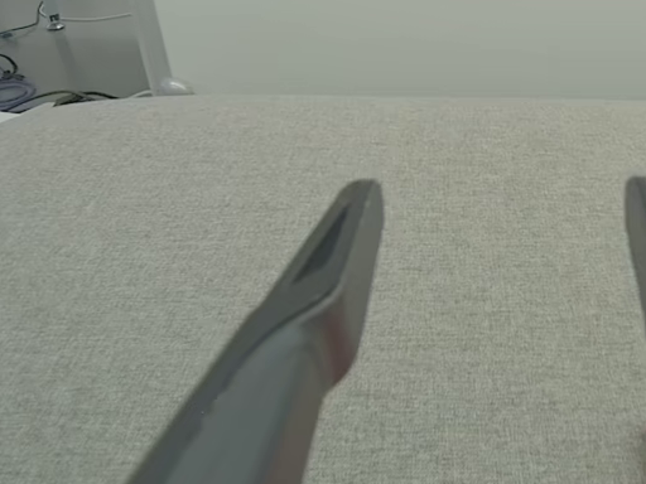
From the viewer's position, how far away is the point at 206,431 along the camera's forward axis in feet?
0.227

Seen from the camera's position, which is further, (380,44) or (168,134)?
(380,44)

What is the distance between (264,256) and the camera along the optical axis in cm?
32.4

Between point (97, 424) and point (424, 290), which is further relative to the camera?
point (424, 290)

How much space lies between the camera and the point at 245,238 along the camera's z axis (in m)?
0.337

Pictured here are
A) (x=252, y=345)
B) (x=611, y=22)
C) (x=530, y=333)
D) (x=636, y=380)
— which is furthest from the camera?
(x=611, y=22)

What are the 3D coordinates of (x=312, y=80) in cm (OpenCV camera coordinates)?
(-1.3, -19.0, 72.5)

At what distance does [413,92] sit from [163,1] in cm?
28.9

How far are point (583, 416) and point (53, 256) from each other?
0.874 feet

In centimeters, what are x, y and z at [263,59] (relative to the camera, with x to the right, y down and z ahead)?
(-6.9, -21.0, 72.4)

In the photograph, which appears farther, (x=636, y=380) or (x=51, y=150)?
(x=51, y=150)

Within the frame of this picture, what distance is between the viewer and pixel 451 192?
34.4 cm

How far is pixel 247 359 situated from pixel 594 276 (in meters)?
0.245

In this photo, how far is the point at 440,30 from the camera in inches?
25.50

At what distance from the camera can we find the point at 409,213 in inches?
13.15

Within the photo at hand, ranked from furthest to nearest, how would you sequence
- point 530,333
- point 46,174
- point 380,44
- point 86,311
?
point 380,44
point 46,174
point 86,311
point 530,333

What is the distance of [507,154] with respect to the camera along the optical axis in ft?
1.211

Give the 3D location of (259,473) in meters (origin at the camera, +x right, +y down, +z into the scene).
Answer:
(-0.006, 0.023, 0.068)

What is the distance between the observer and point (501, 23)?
0.625 metres

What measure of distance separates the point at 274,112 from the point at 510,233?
0.696 ft

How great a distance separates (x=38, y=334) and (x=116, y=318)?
32 millimetres

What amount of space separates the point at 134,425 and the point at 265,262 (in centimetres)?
9.1

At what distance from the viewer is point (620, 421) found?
0.227 metres
